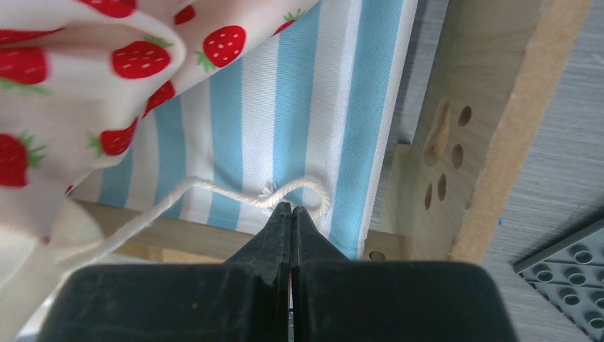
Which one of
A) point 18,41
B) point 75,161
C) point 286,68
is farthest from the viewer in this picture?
point 286,68

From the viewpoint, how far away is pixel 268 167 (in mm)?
183

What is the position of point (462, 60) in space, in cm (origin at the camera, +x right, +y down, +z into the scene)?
(7.4, -5.2, 13.8)

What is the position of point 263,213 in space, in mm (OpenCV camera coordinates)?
(-21, 24, 190)

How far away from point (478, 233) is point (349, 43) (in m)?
0.10

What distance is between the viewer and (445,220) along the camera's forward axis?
130 millimetres

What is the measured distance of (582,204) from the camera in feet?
0.83

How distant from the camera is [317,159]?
0.568 feet

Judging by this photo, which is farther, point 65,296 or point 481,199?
point 481,199

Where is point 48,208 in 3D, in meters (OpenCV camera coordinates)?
(-0.081, 0.011, 0.098)

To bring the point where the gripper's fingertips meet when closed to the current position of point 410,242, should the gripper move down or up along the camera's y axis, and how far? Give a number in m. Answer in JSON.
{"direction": "down", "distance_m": 0.020}

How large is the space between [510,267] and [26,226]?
345 mm

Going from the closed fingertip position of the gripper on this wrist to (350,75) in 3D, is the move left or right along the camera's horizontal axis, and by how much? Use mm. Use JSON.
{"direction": "right", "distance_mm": 29}

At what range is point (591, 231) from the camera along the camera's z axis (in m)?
0.24

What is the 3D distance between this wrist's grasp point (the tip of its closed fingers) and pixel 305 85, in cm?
6.6

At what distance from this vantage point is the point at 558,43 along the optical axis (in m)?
0.09

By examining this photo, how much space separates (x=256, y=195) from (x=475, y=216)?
121mm

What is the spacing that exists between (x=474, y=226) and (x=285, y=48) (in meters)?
0.12

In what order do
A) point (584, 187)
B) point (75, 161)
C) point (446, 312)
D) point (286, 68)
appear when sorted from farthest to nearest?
point (584, 187) → point (286, 68) → point (75, 161) → point (446, 312)

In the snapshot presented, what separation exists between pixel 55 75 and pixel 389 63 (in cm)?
12.4

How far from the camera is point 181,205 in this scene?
201mm

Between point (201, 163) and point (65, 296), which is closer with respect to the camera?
point (65, 296)

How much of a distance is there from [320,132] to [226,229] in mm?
86

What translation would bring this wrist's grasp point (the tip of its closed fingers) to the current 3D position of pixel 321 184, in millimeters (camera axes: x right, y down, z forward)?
(16, -12, 28)

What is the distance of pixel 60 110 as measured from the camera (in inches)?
3.55

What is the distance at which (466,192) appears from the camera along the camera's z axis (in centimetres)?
11.5

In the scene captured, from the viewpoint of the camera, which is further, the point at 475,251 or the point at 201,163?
the point at 201,163
